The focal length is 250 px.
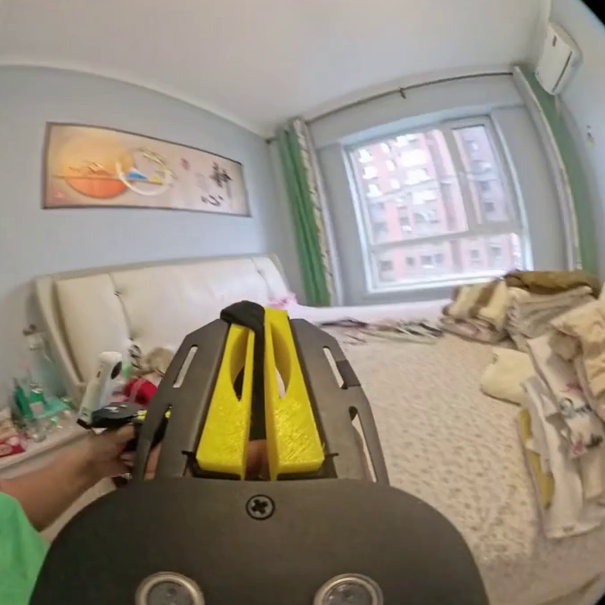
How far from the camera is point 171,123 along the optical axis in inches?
82.55

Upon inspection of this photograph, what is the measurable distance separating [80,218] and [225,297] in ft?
4.658

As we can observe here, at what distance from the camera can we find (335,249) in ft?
11.856

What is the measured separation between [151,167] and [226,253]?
1210 millimetres

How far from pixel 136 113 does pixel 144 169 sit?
70.5cm

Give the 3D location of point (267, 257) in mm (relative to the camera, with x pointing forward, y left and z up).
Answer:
(3180, 439, 578)

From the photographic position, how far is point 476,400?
734mm

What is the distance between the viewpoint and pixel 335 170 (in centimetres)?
347.4

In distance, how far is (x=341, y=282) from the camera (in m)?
3.707

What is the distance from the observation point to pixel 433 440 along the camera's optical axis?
2.001 ft

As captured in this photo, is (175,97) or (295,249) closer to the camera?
(175,97)

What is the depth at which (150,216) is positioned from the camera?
1876mm

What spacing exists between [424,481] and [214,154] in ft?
11.060

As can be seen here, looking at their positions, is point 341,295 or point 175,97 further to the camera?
point 341,295

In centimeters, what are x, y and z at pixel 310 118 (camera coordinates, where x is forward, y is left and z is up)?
(329.0, -22.1, 279.6)

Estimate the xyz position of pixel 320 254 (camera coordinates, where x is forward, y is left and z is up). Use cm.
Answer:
(355.4, -26.1, 68.4)

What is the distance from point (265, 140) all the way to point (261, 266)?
235.1 cm

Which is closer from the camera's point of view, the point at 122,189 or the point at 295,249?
the point at 122,189

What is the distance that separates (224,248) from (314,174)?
70.66 inches

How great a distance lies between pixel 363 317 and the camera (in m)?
2.184

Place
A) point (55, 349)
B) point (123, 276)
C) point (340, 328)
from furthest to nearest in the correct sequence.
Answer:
point (340, 328)
point (123, 276)
point (55, 349)

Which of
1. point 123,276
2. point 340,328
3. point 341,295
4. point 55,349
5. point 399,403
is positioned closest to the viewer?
point 399,403

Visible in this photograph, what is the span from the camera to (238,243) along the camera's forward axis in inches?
112.04
